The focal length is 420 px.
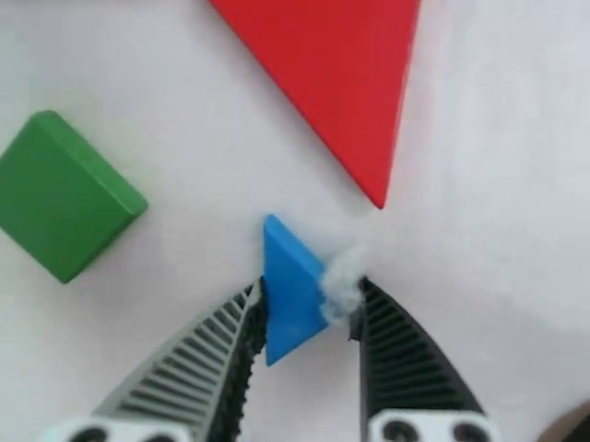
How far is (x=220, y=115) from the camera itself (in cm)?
10.8

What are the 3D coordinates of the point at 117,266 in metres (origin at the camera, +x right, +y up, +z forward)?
(-0.055, -0.014, 0.130)

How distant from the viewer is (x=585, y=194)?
10.1 cm

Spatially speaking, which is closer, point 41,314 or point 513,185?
point 513,185

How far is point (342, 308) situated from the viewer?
0.362 ft

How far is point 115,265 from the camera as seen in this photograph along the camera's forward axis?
130 millimetres

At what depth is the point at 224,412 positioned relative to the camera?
3.26 inches

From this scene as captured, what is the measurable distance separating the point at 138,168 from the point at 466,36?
89mm

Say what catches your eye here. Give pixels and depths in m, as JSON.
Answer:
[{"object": "green square", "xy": [64, 196], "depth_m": 0.111}, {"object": "red triangle", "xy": [336, 84], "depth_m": 0.094}]

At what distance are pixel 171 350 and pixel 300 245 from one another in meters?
0.042

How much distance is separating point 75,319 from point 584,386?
161 millimetres

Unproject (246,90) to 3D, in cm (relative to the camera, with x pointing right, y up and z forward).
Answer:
(-1.2, 3.3, 10.5)

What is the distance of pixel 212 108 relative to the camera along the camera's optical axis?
0.353ft

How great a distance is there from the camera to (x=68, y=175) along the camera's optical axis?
4.26 inches

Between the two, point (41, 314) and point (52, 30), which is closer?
point (52, 30)

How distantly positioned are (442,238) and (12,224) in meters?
0.118

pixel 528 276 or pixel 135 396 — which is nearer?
pixel 135 396

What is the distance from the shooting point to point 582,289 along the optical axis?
110 millimetres
